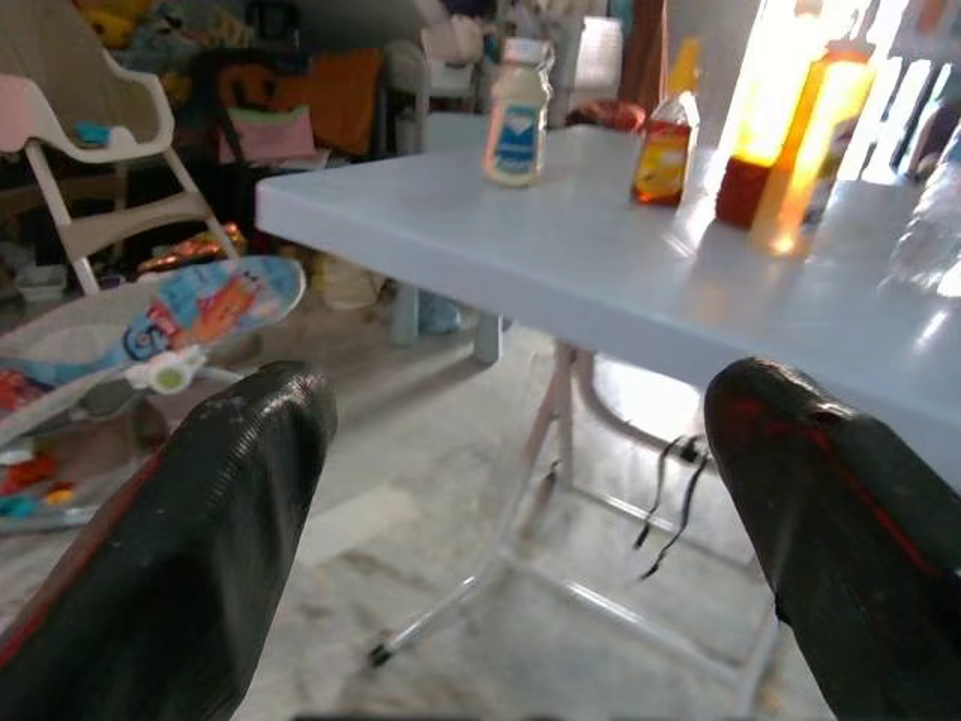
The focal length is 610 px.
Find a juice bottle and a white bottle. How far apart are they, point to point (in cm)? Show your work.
Juice bottle: pixel (671, 123), depth ≈ 63.5 cm
White bottle: pixel (521, 89), depth ≈ 63.0 cm
Difference in the image plane ≈ 16.0 cm
Depth difference = 63.5 - 63.0 = 0.5 cm
Total distance = √(difference in the image plane² + depth difference²) = √(16.0² + 0.5²) = 16.0 cm
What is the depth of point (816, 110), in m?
0.495
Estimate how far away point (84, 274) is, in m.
1.425
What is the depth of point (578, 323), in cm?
46.2
